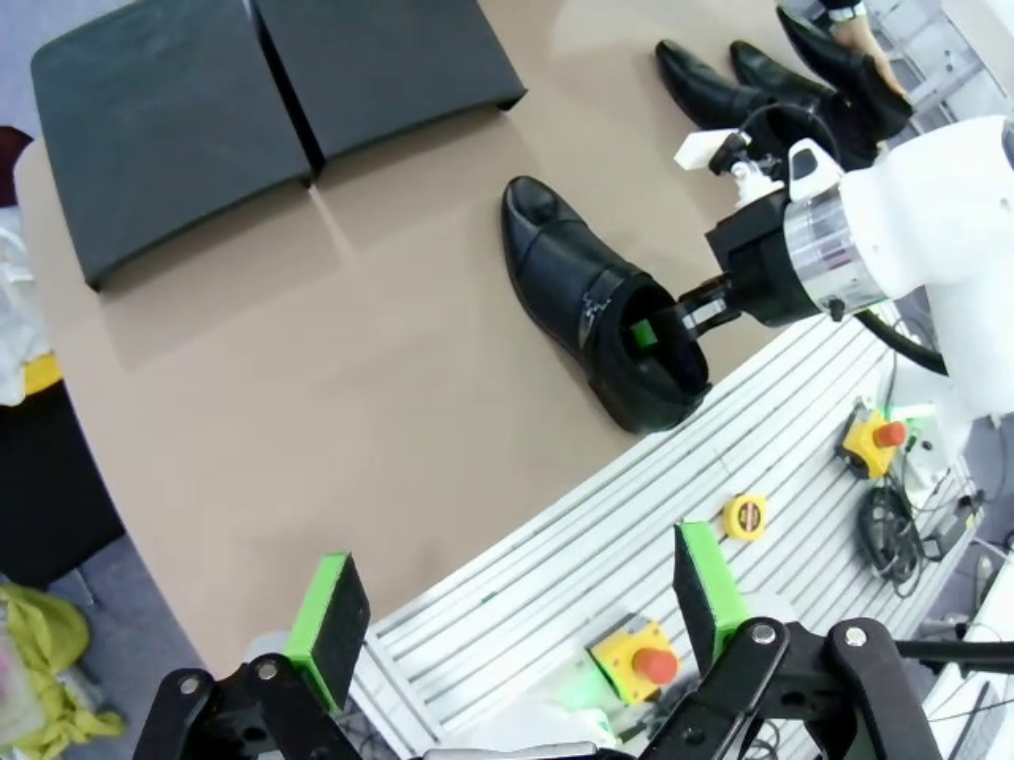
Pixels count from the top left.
**Question:** width of the shoe at (x=579, y=292)? I need it in m. Roughly is fine. Leave out the unit.
**Answer:** 0.10

